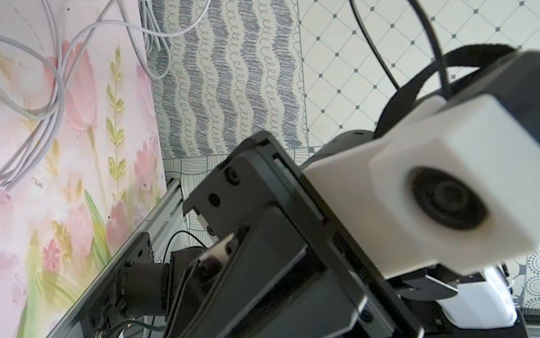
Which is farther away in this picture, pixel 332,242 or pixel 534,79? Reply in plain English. Given pixel 332,242 and pixel 534,79, the farther one from the lens is pixel 332,242.
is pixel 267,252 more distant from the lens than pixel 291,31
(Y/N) N
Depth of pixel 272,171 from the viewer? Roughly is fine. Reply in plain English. The distance from the camera to pixel 272,171 is 6 inches.
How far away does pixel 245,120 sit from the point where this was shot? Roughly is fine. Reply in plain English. The z-distance from the camera to pixel 245,120 is 29 inches.
